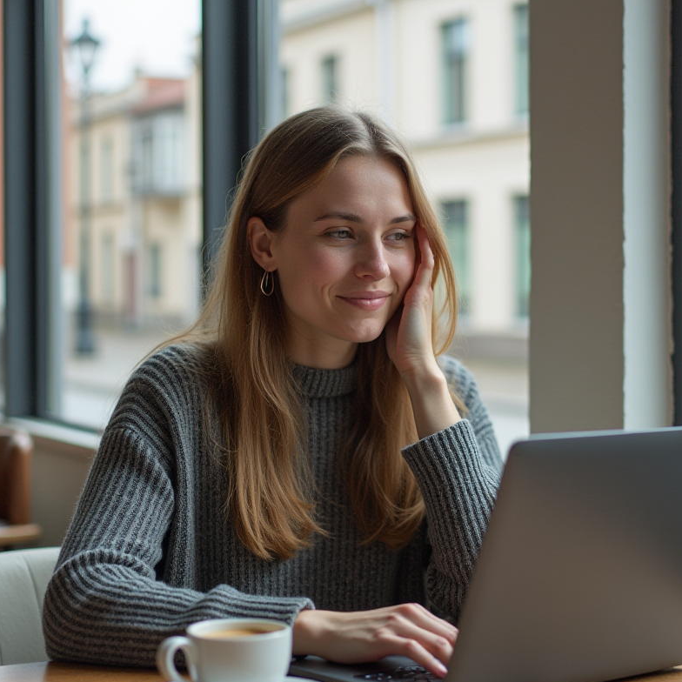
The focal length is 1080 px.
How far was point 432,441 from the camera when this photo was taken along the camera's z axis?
1360 mm

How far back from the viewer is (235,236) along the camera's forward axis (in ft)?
5.40

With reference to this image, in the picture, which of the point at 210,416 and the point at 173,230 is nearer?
the point at 210,416

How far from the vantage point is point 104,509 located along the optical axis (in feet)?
4.27

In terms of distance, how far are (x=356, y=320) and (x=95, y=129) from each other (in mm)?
13305

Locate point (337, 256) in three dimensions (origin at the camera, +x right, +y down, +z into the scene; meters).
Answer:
(-0.01, -0.12, 1.50)

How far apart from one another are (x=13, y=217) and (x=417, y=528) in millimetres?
3236

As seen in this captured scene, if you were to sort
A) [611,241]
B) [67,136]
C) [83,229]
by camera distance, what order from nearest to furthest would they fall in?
[611,241] < [67,136] < [83,229]

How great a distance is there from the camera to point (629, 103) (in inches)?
68.7

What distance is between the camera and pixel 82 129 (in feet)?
29.5

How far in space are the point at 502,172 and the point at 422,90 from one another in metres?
6.14

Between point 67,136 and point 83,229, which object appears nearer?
point 67,136

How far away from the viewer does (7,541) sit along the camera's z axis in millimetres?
3004

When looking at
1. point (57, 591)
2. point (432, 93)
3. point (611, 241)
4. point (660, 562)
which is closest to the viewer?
point (660, 562)

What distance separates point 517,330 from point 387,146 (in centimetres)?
96

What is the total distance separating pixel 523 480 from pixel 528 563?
0.09m

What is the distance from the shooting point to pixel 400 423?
1594 mm

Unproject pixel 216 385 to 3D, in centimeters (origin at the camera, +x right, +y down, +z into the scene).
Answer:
(-18, 6, 152)

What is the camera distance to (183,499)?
1415mm

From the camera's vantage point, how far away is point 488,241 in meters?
12.3

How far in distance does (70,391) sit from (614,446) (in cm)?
373

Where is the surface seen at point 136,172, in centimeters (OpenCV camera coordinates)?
(-329, -270, 1741)

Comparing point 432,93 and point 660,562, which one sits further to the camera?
point 432,93
